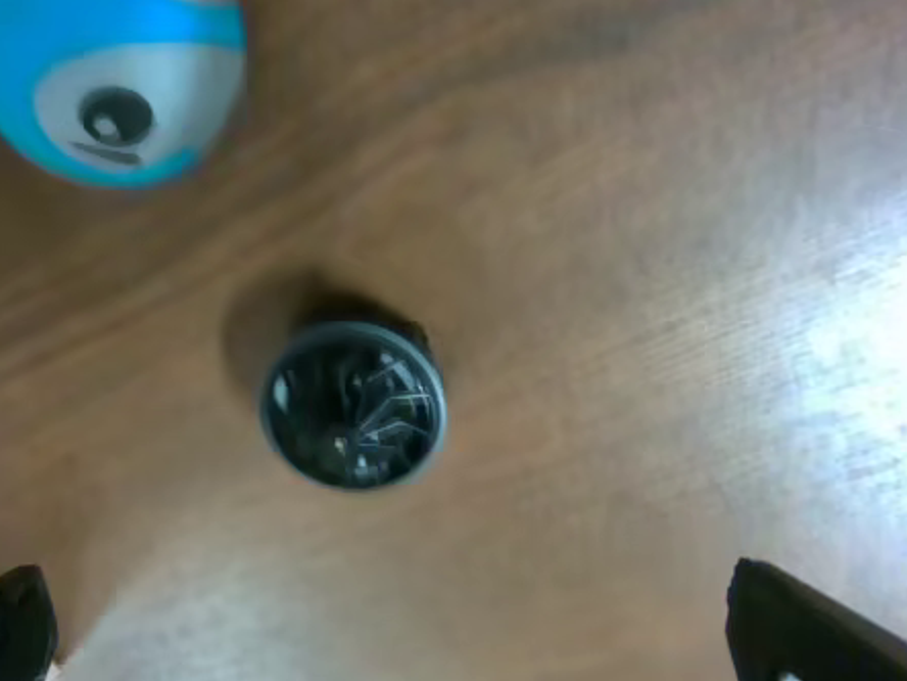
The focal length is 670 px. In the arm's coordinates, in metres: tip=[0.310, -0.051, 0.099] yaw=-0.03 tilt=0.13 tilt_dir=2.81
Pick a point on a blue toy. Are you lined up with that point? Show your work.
Blue toy: pixel (103, 74)
Going straight down, the gripper lands at: (415, 366)
Gap right in the image: about -0.057 m
Gap up in the image: about 0.071 m
Image right, in the arm's axes = (cos(yaw), sin(yaw)) = (cos(-0.03), sin(-0.03)) = (1.000, -0.030)
Image up, in the arm's axes = (-sin(yaw), cos(yaw)) = (0.030, 1.000)
Move = gap right * image right + gap up * image up = -0.057 * (1.000, -0.030) + 0.071 * (0.030, 1.000) = (-0.055, 0.073) m
Goal = tip + move = (0.310, -0.051) + (-0.055, 0.073) = (0.255, 0.022) m
Distance to move = sqrt((-0.055)^2 + 0.073^2) = 0.091 m
Lined up (within 0.02 m)? 0.091 >= 0.02, so no
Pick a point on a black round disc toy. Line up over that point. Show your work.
Black round disc toy: pixel (352, 399)
Going straight down, the gripper lands at: (415, 366)
Gap right in the image: about -0.017 m
Gap up in the image: about -0.010 m
Image right, in the arm's axes = (cos(yaw), sin(yaw)) = (cos(-0.03), sin(-0.03)) = (1.000, -0.030)
Image up, in the arm's axes = (-sin(yaw), cos(yaw)) = (0.030, 1.000)
Move = gap right * image right + gap up * image up = -0.017 * (1.000, -0.030) + (-0.010) * (0.030, 1.000) = (-0.017, -0.009) m
Goal = tip + move = (0.310, -0.051) + (-0.017, -0.009) = (0.293, -0.060) m
Distance to move = sqrt((-0.017)^2 + (-0.009)^2) = 0.019 m
Already lined up (within 0.02 m)? 0.019 < 0.02, so yes
